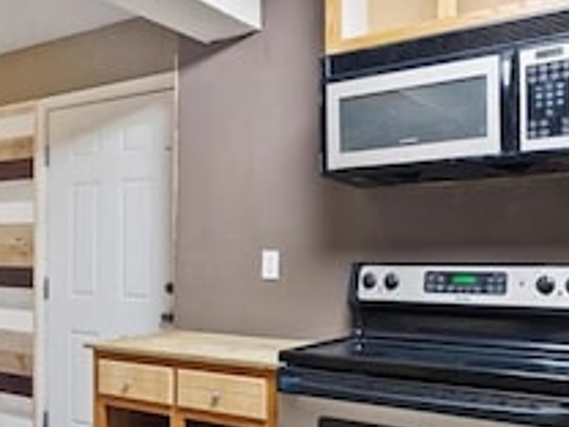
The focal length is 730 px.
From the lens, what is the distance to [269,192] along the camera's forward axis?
116 inches

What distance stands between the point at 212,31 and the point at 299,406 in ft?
5.08

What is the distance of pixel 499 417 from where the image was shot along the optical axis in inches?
77.1

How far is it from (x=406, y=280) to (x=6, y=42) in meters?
2.60

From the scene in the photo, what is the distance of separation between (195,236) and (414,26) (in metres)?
1.19

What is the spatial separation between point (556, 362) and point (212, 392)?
971 mm

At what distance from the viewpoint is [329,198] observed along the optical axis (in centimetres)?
283

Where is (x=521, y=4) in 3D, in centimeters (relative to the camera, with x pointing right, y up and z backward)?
(61, 57, -232)

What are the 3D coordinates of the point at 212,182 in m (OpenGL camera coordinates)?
(-0.32, 0.13, -3.06)

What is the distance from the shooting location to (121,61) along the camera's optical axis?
12.0ft

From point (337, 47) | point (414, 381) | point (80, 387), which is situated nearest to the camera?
point (414, 381)

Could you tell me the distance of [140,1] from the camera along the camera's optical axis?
260 cm

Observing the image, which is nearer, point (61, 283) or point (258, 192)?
point (258, 192)

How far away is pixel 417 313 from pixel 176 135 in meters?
1.28

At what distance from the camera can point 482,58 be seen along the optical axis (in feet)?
7.56

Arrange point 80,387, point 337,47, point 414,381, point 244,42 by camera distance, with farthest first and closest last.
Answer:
point 80,387 → point 244,42 → point 337,47 → point 414,381

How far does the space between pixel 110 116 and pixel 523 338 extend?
220 centimetres

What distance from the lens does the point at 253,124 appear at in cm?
299

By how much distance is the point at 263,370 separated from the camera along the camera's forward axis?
90.5 inches

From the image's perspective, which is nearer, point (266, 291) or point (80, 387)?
point (266, 291)

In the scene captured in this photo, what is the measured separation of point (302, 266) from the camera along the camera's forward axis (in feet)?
9.35

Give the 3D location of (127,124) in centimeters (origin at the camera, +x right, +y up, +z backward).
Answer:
(-81, 45, -364)

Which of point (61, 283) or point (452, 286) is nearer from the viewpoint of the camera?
point (452, 286)
